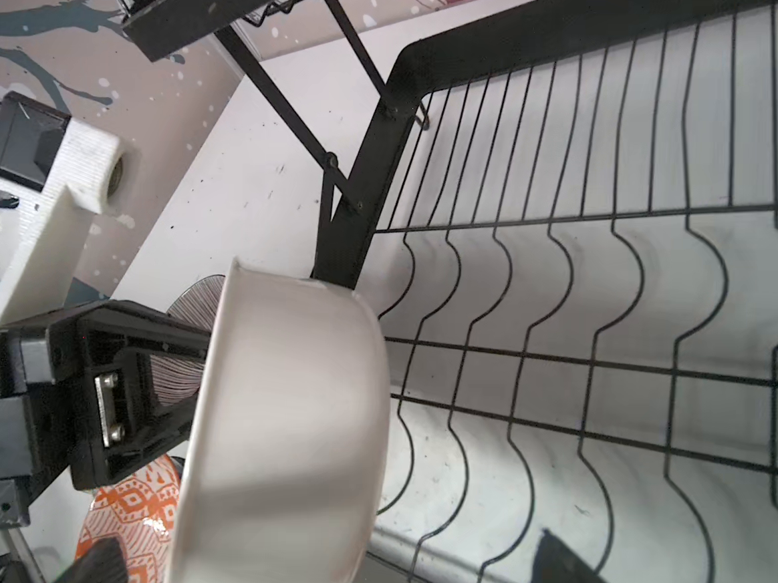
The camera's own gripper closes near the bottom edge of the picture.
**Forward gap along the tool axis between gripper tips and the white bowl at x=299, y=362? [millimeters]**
Around 40 millimeters to go.

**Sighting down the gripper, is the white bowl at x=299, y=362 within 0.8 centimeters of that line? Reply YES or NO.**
NO

